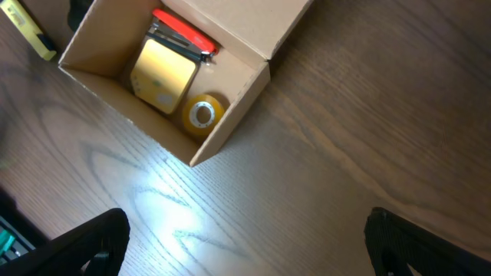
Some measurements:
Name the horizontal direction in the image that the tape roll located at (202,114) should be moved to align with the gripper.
Right

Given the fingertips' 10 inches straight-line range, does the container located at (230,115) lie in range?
Yes

